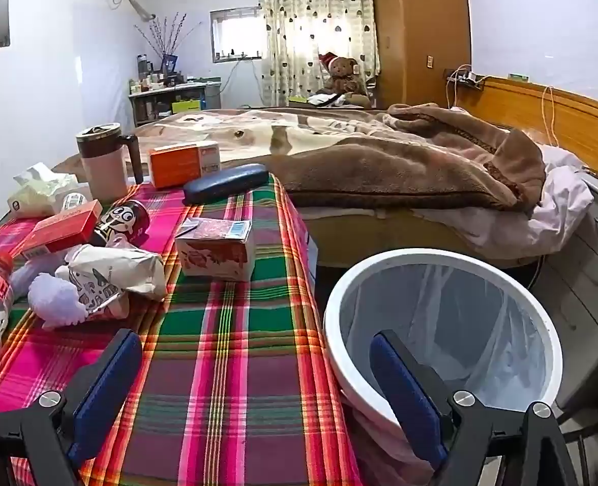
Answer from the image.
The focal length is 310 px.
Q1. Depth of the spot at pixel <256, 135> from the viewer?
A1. 109.1 centimeters.

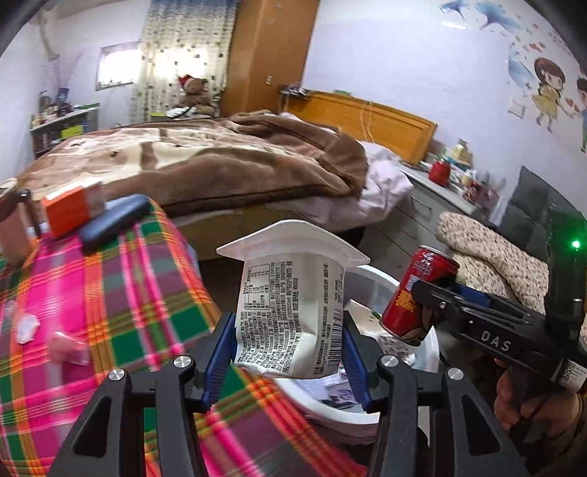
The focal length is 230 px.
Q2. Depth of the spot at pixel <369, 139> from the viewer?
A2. 129.8 centimeters.

